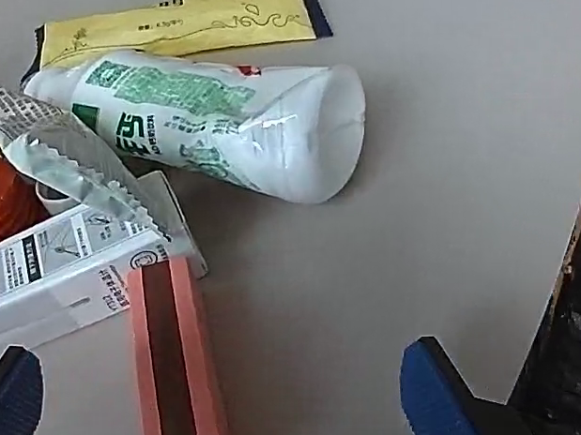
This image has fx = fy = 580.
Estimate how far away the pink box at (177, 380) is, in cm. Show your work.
Real size ≈ 2.0 cm
Edge pixels: (136, 389), (216, 372)
Size in the image = √((216 - 136)² + (389 - 372)²) = 82 px
Depth = focal length · real size / size in the image = 580 · 2.0 / 82 = 14.1 cm
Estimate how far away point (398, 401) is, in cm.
13.8
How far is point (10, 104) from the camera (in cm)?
16.6
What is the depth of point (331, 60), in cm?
24.3
